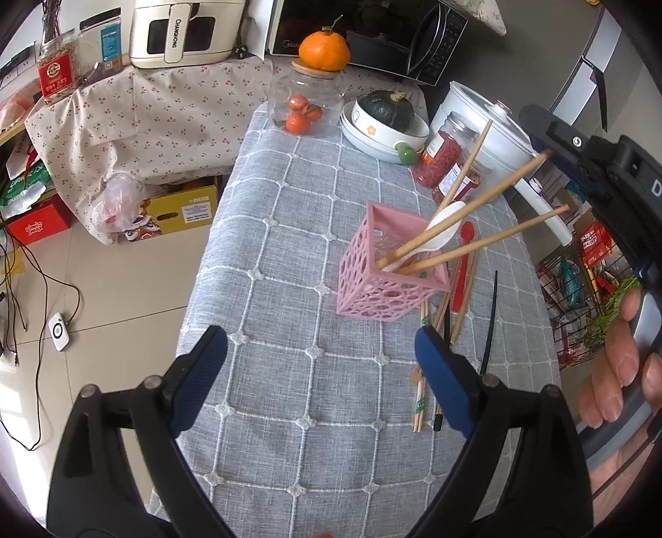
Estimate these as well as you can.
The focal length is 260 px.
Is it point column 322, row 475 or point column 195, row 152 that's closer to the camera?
point column 322, row 475
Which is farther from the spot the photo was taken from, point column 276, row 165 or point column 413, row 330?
point column 276, row 165
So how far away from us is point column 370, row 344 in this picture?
~9.9 inches
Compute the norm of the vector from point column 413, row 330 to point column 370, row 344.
~2.3 inches
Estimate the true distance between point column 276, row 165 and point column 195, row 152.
~10.4 inches
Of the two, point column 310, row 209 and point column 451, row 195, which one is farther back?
point column 310, row 209
